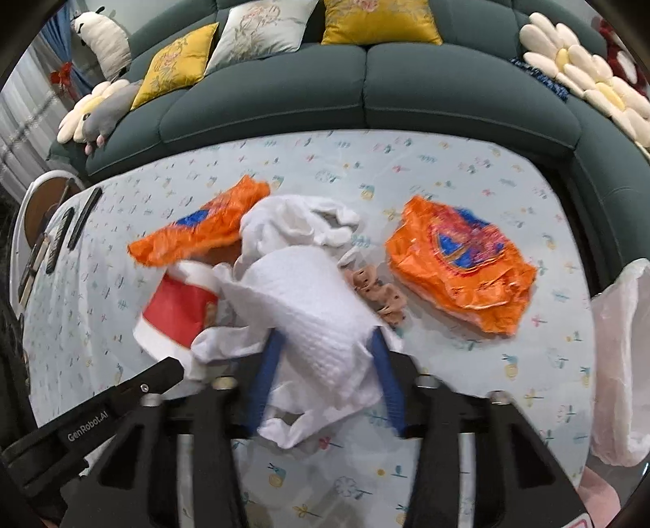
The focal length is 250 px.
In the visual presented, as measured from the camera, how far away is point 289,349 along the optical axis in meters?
0.116

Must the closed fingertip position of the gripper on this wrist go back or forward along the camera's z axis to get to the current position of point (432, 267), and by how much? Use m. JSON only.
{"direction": "forward", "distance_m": 0.043}

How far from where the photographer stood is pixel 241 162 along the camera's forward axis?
28.8 cm

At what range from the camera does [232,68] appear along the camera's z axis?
64.0cm

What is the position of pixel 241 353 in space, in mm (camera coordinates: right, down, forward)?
(-57, 54, 156)

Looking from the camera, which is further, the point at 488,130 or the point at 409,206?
the point at 488,130

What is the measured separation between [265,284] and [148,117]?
1.066m

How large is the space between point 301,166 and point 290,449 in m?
0.270

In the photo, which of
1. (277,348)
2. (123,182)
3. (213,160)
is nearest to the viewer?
(277,348)

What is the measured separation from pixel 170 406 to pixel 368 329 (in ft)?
0.293

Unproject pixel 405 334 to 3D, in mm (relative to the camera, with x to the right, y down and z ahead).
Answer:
(56, 44, 170)

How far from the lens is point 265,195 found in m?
0.222

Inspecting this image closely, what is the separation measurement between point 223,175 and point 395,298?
0.831 ft

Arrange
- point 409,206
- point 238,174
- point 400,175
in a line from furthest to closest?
point 238,174 > point 400,175 > point 409,206

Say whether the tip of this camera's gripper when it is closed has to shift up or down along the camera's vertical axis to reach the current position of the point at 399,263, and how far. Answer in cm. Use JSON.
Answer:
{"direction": "up", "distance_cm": 4.3}

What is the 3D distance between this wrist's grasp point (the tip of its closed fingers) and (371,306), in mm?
56

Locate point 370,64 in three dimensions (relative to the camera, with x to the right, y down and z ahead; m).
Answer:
(0.123, -0.589, 0.524)

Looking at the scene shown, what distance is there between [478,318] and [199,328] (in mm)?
193

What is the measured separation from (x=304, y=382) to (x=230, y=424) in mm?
80

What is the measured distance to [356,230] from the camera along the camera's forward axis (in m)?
0.214

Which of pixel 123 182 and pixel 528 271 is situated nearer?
pixel 528 271

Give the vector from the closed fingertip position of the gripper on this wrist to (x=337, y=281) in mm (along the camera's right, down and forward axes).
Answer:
(4, -32, 4)

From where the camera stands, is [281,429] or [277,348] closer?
[277,348]

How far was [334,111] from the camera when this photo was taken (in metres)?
0.566

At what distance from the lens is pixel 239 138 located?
0.658 meters

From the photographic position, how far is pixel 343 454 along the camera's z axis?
139 millimetres

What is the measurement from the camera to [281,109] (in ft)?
1.873
